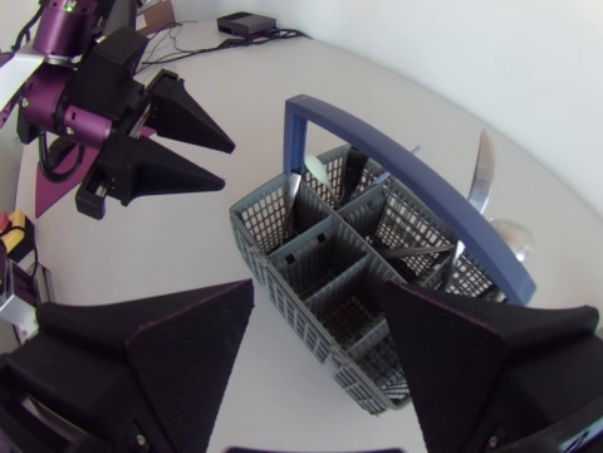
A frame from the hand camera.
[request] Range to the knife at x=483, y=170?
[A] 7.5 inches
[B] 4.7 inches
[reply] A
[request] Can you tell how much farther the camera is from pixel x=285, y=97 than from pixel x=189, y=354?
[A] 12.0 inches
[B] 32.5 inches
[C] 19.8 inches
[reply] C
[request] closer to camera: pixel x=283, y=50 or the spoon at x=511, y=237?
[A] pixel x=283, y=50
[B] the spoon at x=511, y=237
[reply] B
[request] Along the optical axis, what's the offset from pixel x=469, y=262 to pixel x=222, y=191?
[A] 7.8 inches
[B] 3.8 inches
[reply] A
[request] Pixel x=245, y=147 farther than pixel x=172, y=181 by?
[A] 11.0 inches
[B] 21.6 inches
[reply] A
[request] Now find how far the spoon at x=511, y=237 is from the knife at x=483, y=170.
[A] 4.9 inches
[B] 3.5 inches
[C] 6.9 inches
[D] 2.5 inches
[reply] D
[request] How far do you reckon pixel x=283, y=50 is from pixel x=222, y=191?
[A] 78.8 inches
[B] 21.7 inches
[C] 41.3 inches
[reply] B
